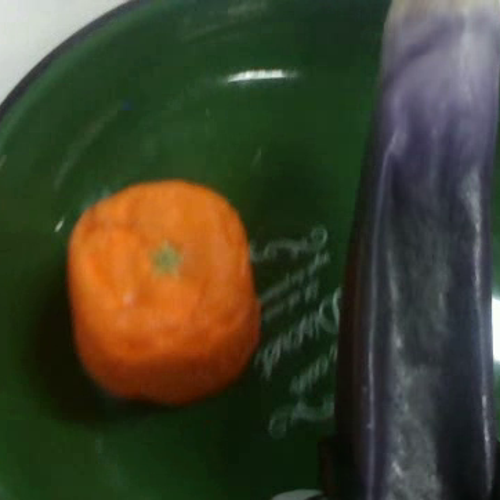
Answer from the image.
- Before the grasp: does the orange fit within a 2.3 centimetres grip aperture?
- No.
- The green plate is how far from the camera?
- The green plate appears at a camera distance of 24.1 centimetres.
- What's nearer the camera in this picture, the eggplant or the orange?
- Weighing the eggplant against the orange for camera distance, the nearer is the eggplant.
